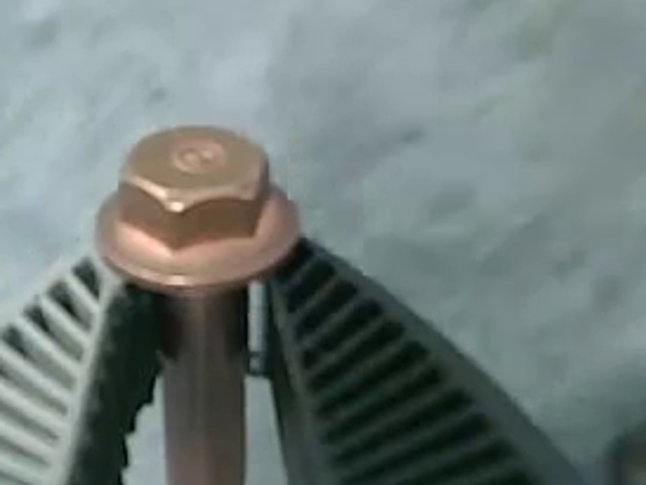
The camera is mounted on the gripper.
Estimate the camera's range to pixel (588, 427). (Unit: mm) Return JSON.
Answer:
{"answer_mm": 173}
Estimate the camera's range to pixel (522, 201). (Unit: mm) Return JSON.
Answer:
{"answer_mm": 176}
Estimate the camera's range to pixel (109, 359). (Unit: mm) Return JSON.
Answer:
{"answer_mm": 104}
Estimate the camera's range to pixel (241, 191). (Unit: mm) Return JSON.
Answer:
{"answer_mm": 110}
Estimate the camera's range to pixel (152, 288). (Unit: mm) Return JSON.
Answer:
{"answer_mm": 111}
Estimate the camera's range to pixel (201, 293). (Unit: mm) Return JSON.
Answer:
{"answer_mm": 111}
